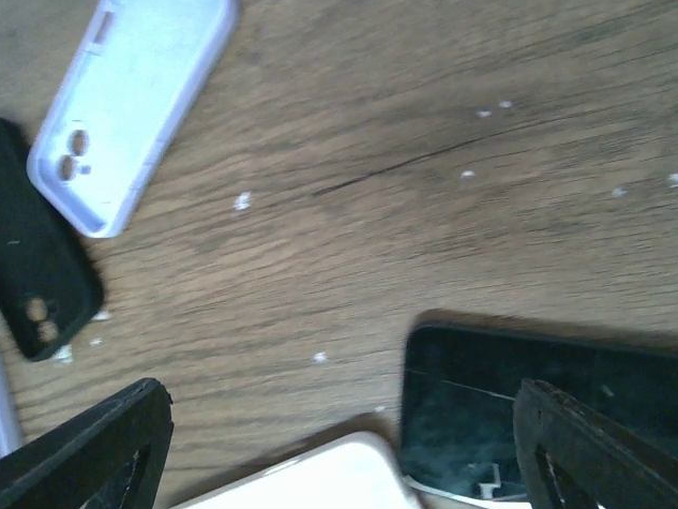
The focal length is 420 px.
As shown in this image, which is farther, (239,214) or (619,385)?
(239,214)

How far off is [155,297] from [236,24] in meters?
0.150

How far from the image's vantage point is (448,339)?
16.8 cm

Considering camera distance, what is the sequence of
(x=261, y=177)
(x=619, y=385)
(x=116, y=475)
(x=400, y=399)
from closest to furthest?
(x=116, y=475), (x=619, y=385), (x=400, y=399), (x=261, y=177)

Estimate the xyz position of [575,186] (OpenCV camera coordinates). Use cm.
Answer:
(8.9, -2.5, 15.7)

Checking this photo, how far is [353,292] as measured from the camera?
0.190 meters

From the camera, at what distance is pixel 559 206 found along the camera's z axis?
0.159 m

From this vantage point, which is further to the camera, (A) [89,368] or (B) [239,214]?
(A) [89,368]

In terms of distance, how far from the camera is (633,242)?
15.1 centimetres

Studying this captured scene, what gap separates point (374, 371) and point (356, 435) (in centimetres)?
2.9

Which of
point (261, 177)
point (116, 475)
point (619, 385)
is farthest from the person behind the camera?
point (261, 177)

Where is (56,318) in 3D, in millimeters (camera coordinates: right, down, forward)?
(-175, 40, 255)

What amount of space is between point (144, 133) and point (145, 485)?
0.638 feet

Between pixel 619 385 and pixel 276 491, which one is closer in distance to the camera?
pixel 619 385

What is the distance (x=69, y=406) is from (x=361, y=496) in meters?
0.194

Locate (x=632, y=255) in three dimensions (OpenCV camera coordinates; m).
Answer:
(0.107, 0.000, 0.151)

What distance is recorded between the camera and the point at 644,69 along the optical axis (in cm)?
14.9

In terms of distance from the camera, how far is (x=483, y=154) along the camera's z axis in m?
0.169

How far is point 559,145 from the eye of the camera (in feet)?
0.522

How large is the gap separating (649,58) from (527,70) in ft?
0.130

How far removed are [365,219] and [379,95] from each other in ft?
0.178

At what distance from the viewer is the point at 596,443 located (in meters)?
0.066

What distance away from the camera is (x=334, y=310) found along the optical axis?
0.193m
